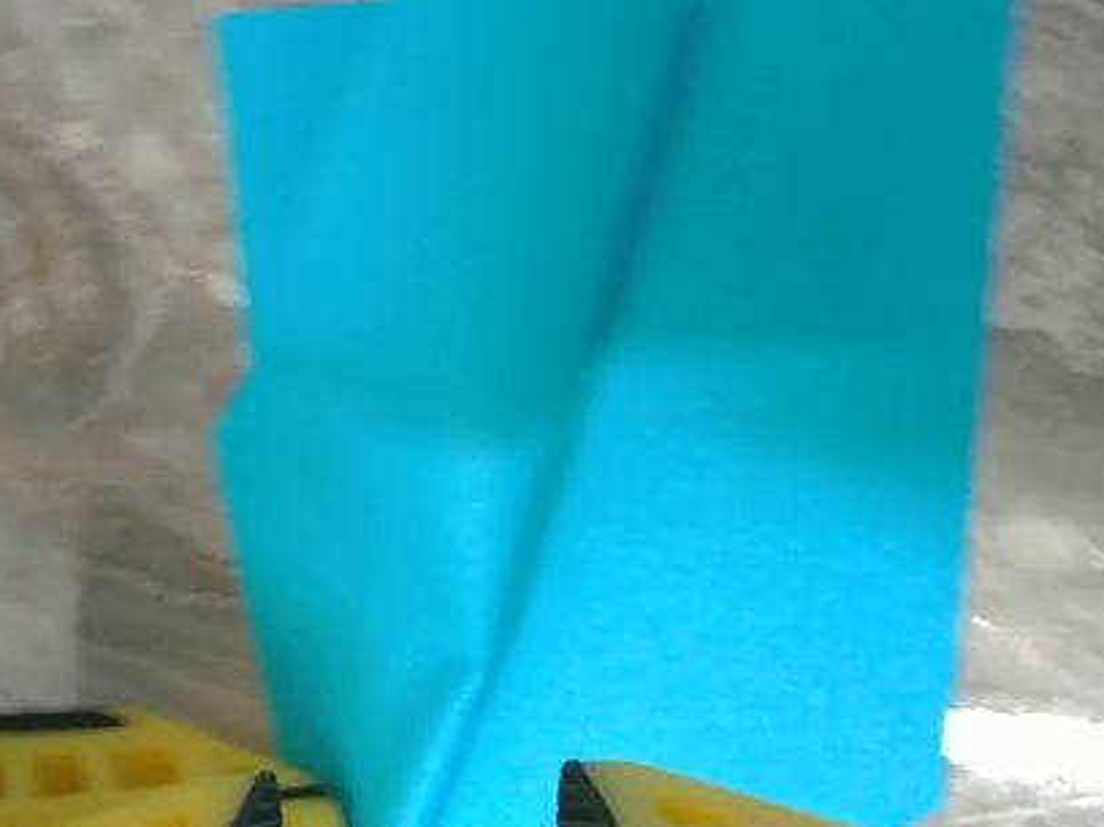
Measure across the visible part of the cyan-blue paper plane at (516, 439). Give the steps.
Actual span ≈ 10.1 cm
Opposite edges: (221, 439), (972, 439)
Span in the image = 972 - 221 = 751 px
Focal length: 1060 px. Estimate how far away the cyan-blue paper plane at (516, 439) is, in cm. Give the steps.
Depth = focal length · actual span / span in the image = 1060 · 10.1 / 751 = 14.3 cm
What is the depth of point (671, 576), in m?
0.134
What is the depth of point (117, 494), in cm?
17.6
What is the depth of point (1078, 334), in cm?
10.7
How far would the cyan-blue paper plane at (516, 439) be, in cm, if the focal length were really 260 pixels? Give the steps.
Depth = focal length · actual span / span in the image = 260 · 10.1 / 751 = 3.5 cm
